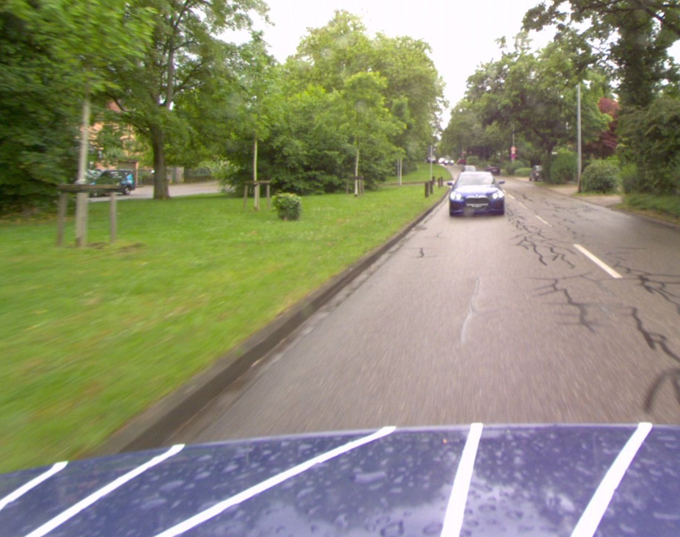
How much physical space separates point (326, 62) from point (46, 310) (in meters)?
47.8

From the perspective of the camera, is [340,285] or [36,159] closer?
[340,285]

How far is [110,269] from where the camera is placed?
887 centimetres

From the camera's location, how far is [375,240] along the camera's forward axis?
10.8m

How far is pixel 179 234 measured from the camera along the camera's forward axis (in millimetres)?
13319

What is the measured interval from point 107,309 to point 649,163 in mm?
16567

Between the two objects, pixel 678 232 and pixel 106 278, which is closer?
pixel 106 278

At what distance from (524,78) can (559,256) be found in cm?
2966

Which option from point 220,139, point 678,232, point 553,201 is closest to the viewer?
point 678,232

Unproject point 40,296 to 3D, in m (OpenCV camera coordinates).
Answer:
(-3.35, 0.23, 7.31)

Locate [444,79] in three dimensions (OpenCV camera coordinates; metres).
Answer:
(9.60, -17.33, 43.65)

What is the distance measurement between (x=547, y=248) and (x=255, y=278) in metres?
5.46

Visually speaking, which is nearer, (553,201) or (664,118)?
(664,118)

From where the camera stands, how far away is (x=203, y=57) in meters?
24.6

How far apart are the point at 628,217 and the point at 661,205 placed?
1.18 meters

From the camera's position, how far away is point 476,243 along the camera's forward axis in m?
10.8

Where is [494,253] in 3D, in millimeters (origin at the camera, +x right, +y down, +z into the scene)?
(3067, -229, 9540)

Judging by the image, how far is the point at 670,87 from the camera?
61.8 ft

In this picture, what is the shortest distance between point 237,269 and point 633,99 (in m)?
16.6

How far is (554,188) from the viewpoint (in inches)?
1256

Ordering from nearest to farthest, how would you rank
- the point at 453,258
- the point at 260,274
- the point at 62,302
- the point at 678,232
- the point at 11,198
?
the point at 62,302 < the point at 260,274 < the point at 453,258 < the point at 678,232 < the point at 11,198

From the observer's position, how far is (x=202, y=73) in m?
26.7

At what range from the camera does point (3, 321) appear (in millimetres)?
6276
